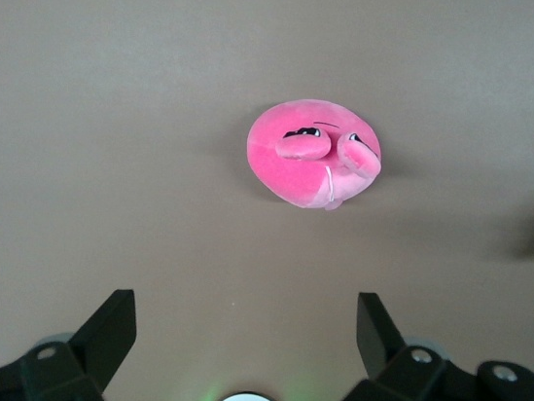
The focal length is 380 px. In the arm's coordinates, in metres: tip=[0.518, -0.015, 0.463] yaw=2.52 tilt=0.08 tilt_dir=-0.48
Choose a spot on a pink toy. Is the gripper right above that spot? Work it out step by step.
Pink toy: pixel (313, 152)
Spot straight below the gripper: (282, 194)
Gap right in the image ~ 0.039 m
Gap up in the image ~ 0.059 m
Image right, in the arm's axes = (cos(yaw), sin(yaw)) = (cos(2.52), sin(2.52)) = (-0.813, 0.582)
Image up, in the arm's axes = (-sin(yaw), cos(yaw)) = (-0.582, -0.813)
Move = gap right * image right + gap up * image up = 0.039 * (-0.813, 0.582) + 0.059 * (-0.582, -0.813) = (-0.066, -0.025) m
New position = tip + move = (0.518, -0.015) + (-0.066, -0.025) = (0.452, -0.040) m
Distance to move = sqrt((-0.066)**2 + (-0.025)**2) = 0.071 m
Lined up (within 0.02 m)? 0.071 >= 0.02, so no
